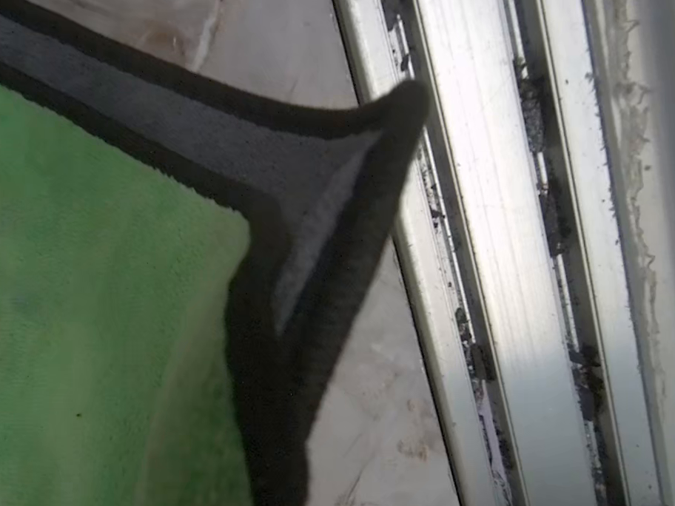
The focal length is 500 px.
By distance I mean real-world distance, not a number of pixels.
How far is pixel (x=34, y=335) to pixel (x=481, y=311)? 15.2 centimeters
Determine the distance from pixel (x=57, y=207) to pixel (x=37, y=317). 3.7 centimeters
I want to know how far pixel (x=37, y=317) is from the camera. 15.2 centimeters
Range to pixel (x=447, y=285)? 17.8 centimeters
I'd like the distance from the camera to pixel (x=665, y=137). 17.3 centimeters
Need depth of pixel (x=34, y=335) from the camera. 15.2 centimeters
